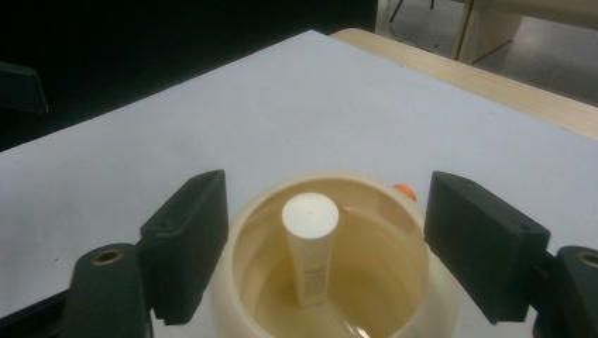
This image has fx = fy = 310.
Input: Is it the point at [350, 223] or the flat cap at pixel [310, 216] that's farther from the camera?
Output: The point at [350, 223], by depth.
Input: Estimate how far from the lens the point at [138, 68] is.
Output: I'd say 21.9 in.
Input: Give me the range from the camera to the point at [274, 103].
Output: I'd estimate 15.5 in.
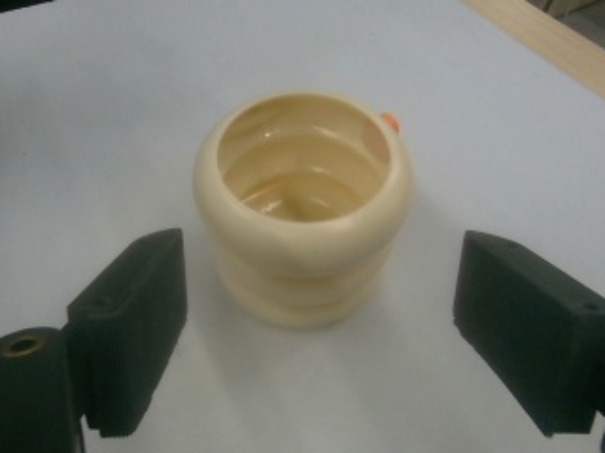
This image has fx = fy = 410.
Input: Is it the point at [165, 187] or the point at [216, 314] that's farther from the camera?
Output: The point at [165, 187], by depth.
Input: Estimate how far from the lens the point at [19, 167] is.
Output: I'd say 11.9 in.
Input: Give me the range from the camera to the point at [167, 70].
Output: I'd estimate 14.5 in.
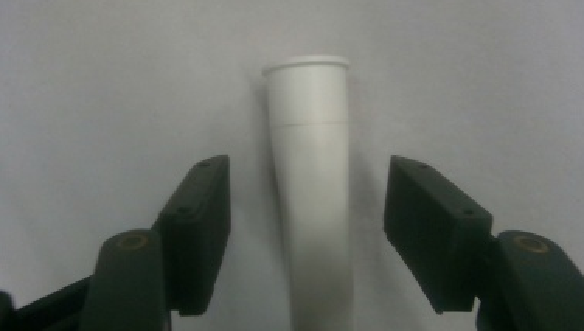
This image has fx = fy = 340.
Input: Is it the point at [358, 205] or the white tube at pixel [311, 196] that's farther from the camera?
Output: The point at [358, 205], by depth.
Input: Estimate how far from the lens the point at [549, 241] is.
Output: I'd say 2.7 in.
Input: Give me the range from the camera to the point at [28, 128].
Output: I'd estimate 4.7 in.
